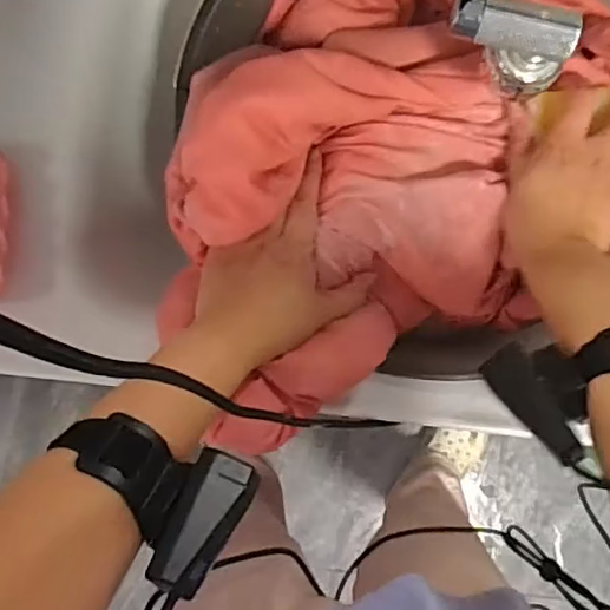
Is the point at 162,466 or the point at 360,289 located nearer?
the point at 162,466

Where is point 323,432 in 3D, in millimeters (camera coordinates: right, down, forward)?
(38, 257, 1393)

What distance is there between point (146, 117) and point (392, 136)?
0.803 feet

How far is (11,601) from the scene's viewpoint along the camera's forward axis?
0.913 feet

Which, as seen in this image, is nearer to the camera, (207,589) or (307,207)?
(307,207)

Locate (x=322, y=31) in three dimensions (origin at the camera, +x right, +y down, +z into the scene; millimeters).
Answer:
(14, -216, 511)

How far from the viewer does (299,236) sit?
46.2cm

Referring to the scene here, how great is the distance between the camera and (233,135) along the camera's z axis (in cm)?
42.1

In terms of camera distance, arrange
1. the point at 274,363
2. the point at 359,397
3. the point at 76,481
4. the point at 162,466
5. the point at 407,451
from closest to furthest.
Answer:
the point at 76,481 < the point at 162,466 < the point at 274,363 < the point at 359,397 < the point at 407,451

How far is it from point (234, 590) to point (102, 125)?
0.407 meters

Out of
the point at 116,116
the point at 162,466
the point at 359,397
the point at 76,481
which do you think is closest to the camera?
the point at 76,481

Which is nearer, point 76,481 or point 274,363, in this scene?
point 76,481

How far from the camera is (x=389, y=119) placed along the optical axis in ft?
1.551

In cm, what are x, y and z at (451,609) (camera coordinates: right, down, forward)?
(10.1, 21.0, 48.2)

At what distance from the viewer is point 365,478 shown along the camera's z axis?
4.455 feet

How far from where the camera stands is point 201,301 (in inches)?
18.27

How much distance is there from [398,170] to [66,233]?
10.79 inches

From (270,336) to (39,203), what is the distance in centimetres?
24.5

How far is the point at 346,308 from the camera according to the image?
17.98 inches

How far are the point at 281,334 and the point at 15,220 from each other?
0.252 m

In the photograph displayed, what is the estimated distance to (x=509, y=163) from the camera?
488 mm

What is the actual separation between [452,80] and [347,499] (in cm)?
99.9

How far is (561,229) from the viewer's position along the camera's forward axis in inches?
18.08
